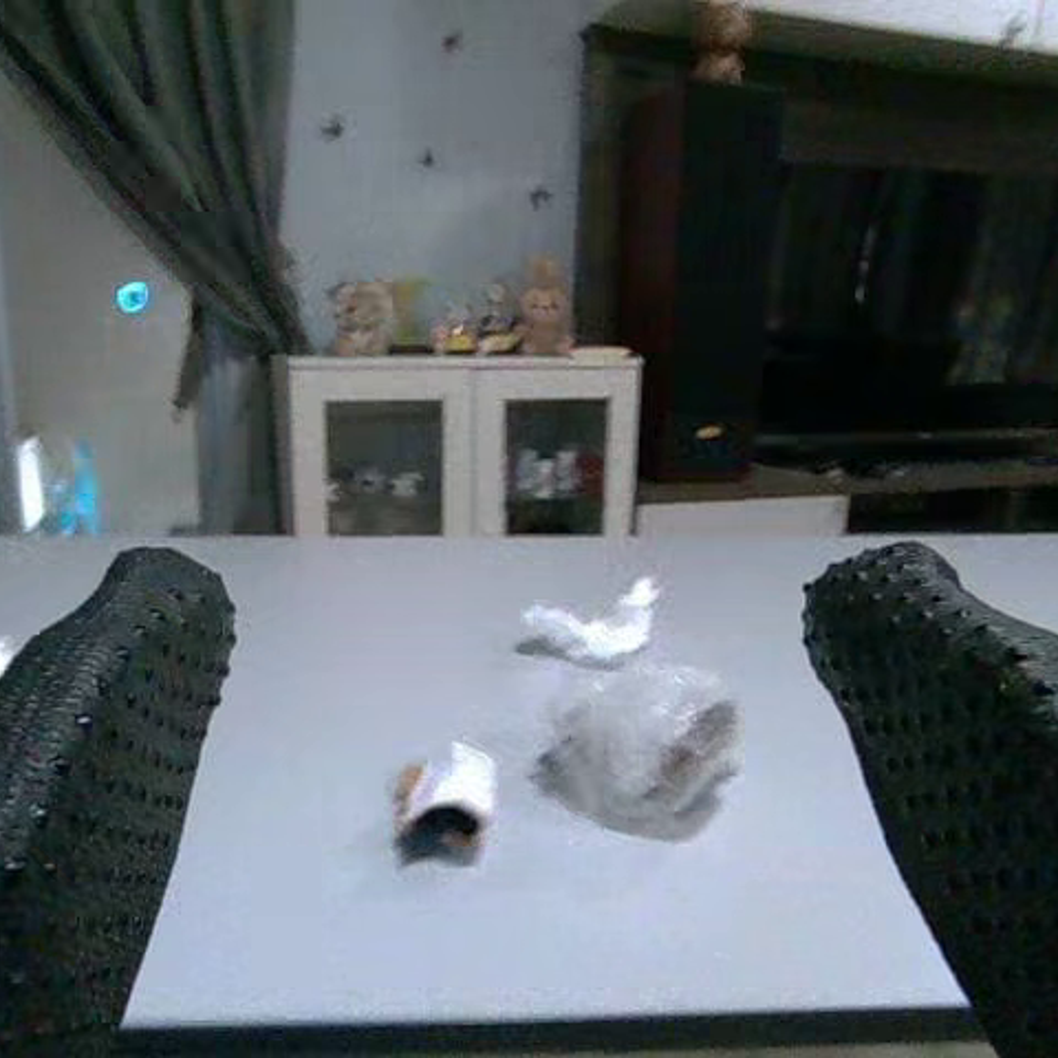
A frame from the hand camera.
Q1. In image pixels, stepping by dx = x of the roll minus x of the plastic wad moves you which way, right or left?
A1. Left

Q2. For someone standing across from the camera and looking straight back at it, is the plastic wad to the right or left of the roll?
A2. Left

